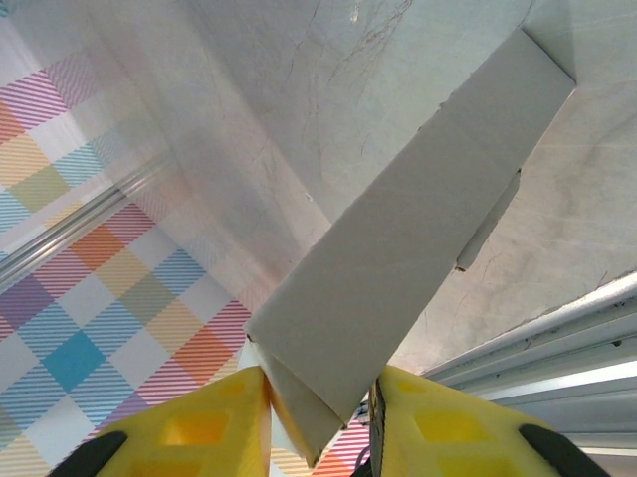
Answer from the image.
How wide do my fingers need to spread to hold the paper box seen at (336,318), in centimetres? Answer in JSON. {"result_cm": 2.8}
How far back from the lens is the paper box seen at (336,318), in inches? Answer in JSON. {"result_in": 3.3}
